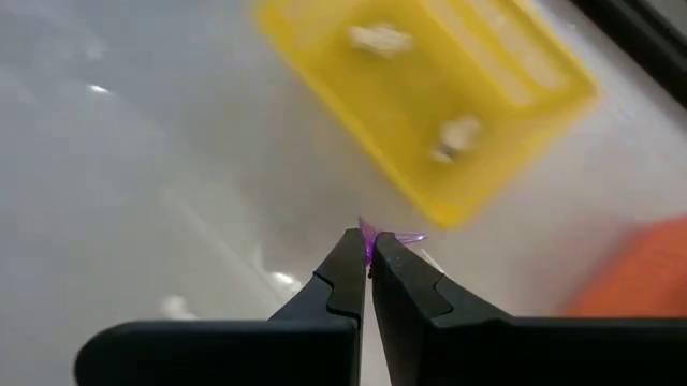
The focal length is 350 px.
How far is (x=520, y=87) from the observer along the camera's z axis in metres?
0.214

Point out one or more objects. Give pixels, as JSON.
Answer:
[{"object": "thin purple trinket", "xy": [368, 235]}]

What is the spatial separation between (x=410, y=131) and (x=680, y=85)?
185 millimetres

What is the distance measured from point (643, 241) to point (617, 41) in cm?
13.8

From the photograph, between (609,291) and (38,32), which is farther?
(38,32)

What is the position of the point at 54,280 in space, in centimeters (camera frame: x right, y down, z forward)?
(-18.4, 5.7, 22.3)

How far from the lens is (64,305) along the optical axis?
0.727ft

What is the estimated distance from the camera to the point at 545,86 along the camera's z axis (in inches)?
7.86

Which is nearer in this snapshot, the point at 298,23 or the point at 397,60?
the point at 298,23

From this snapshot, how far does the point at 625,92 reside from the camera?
0.239 m

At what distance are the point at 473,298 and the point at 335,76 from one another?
0.192 meters

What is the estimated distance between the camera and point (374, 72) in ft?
0.757

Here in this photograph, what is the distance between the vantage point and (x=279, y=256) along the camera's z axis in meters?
0.227

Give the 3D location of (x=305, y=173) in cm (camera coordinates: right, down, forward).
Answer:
(-2.3, -1.2, 23.1)

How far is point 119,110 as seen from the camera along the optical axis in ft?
0.757

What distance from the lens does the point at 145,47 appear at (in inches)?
9.21

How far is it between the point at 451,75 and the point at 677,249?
0.526 ft
